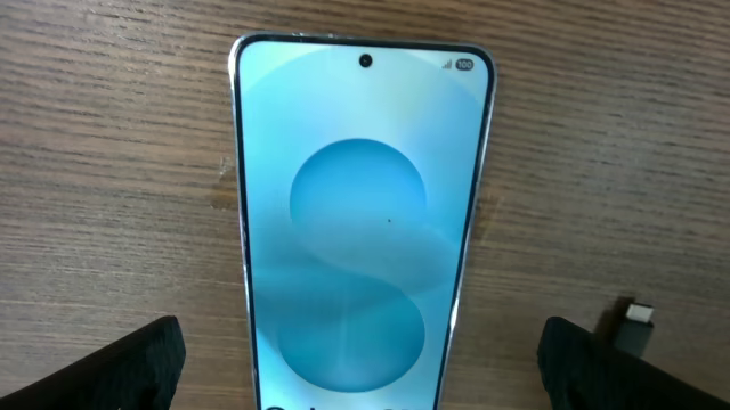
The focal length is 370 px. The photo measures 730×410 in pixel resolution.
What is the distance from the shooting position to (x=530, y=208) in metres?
0.13

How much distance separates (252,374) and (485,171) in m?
0.12

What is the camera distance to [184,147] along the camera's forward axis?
0.11 metres

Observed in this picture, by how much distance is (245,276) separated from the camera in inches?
4.84

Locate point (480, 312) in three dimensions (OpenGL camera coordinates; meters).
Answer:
(0.044, -0.040, -0.140)

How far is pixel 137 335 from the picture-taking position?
0.259 feet

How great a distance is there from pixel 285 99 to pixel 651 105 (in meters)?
0.11

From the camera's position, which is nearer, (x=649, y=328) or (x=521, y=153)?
(x=521, y=153)

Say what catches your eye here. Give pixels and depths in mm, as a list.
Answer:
- phone [364,216]: 115 mm

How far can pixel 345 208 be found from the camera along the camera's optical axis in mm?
114

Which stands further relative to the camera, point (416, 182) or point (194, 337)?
point (194, 337)

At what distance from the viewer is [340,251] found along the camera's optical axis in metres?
0.12

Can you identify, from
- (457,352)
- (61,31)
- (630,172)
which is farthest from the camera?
(457,352)

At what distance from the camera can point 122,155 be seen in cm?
11.2

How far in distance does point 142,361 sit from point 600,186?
141mm

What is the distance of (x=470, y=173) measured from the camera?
0.11 meters

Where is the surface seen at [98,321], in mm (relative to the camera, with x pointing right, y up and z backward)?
(-96, -42, -132)
